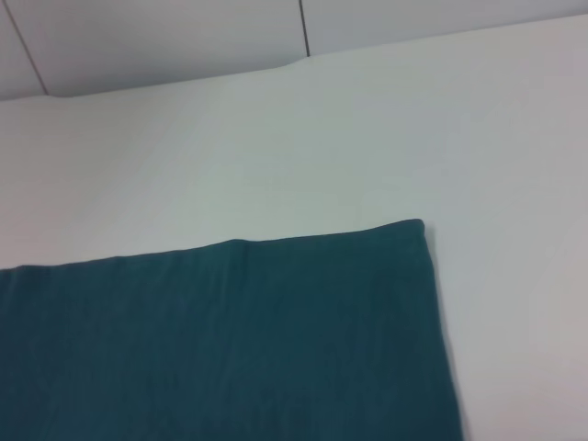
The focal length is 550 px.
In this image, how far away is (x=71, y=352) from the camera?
0.410 m

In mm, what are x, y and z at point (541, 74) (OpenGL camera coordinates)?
(273, 167, -632)

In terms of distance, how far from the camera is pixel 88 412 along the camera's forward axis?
366mm

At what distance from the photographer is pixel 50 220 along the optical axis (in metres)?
0.556

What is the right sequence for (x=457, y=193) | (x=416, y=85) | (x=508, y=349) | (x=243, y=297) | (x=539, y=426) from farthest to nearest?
1. (x=416, y=85)
2. (x=457, y=193)
3. (x=243, y=297)
4. (x=508, y=349)
5. (x=539, y=426)

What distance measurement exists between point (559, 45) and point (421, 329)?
481mm

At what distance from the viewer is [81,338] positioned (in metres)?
0.419

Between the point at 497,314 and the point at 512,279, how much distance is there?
0.117 ft

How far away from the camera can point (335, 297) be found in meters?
0.410

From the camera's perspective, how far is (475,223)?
0.452m

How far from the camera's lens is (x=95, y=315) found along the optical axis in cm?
43.7

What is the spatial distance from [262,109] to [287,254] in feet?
0.909

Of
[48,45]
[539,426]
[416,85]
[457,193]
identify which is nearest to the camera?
[539,426]

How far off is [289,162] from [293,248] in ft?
0.457

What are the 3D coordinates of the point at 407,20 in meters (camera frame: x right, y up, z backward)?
(0.139, 0.260, -0.721)

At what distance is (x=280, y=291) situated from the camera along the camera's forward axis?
424 millimetres

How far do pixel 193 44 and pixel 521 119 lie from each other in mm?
434

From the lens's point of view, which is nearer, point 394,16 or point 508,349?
point 508,349

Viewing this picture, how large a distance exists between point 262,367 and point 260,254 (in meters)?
0.114

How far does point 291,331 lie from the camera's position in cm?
39.1

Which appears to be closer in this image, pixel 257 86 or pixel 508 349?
pixel 508 349

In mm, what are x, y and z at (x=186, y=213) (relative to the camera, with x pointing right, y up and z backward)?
(-107, 9, -528)

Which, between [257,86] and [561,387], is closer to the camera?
[561,387]
